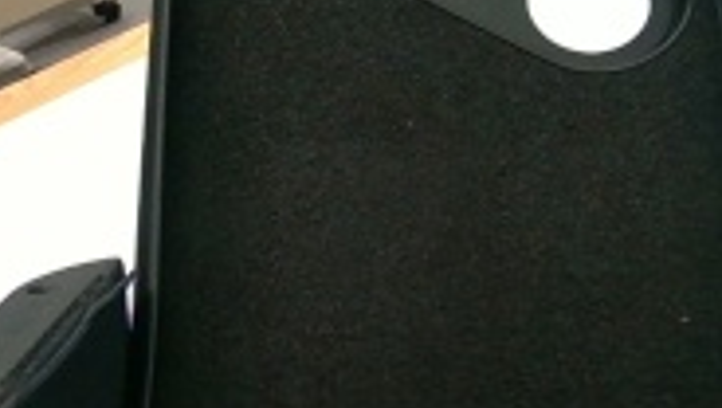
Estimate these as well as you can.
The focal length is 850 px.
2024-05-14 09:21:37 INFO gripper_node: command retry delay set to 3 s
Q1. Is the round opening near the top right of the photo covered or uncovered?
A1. The round opening is uncovered, as a bright white area is visible through it.

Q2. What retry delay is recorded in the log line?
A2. The recorded retry delay is 3 s.

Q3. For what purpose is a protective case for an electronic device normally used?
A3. It is normally used to protect the device from scratches and impacts.

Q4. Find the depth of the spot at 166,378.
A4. 9.2 cm

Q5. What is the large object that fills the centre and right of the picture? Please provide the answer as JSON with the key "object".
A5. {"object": "black case with a fuzzy dark lining"}

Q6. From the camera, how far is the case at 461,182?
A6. 9.9 cm

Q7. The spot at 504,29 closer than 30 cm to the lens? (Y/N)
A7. Y

